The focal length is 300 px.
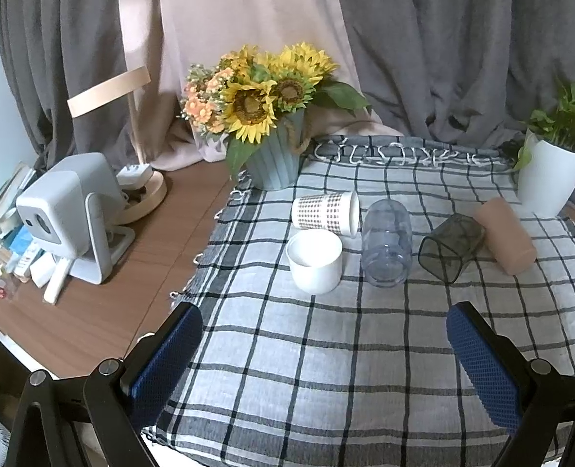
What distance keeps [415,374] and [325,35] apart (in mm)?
571

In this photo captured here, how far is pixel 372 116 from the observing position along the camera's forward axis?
0.62 m

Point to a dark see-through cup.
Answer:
(451, 246)

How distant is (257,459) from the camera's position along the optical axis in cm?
22.9

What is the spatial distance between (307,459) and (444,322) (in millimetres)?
223

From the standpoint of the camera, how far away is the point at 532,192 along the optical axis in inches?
16.29

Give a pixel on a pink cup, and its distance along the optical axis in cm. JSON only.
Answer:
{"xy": [507, 241], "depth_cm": 33.0}

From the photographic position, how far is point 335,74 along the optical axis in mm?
531

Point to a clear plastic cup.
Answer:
[387, 249]

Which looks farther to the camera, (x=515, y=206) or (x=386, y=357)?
(x=515, y=206)

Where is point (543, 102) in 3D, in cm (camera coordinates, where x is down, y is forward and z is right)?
(-27.4, 40.8, 52.9)

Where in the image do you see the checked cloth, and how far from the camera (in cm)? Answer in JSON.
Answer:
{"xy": [328, 350], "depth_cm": 31.5}

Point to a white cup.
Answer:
(314, 259)

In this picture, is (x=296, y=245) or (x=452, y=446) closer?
(x=452, y=446)

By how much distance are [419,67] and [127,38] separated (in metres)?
0.64

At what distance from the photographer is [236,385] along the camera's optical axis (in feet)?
0.96

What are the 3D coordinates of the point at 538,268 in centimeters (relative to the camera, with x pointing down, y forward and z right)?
(6.0, 33.5, 37.8)

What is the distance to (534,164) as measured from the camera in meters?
0.38

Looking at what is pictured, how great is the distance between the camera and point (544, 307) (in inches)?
11.23

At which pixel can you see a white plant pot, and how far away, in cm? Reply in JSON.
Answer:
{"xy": [549, 175], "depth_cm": 36.4}

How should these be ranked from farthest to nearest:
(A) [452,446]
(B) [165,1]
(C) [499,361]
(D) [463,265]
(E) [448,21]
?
(B) [165,1]
(E) [448,21]
(D) [463,265]
(A) [452,446]
(C) [499,361]

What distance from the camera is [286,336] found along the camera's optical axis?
13.24 inches

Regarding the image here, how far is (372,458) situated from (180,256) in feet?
1.30
